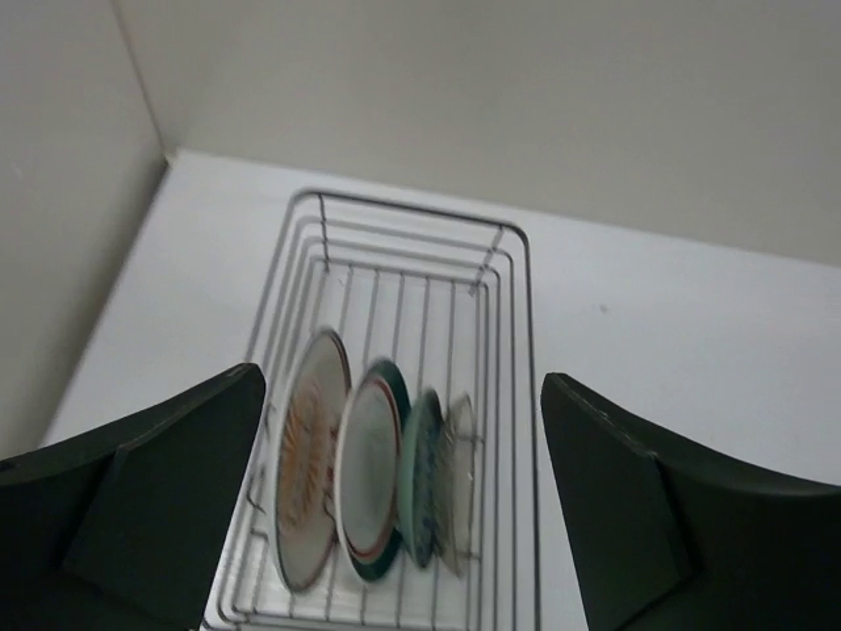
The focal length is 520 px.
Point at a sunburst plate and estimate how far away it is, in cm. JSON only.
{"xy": [305, 475], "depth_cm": 36.7}
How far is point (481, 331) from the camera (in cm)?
61.0
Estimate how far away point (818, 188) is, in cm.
64.2
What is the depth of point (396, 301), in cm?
61.0
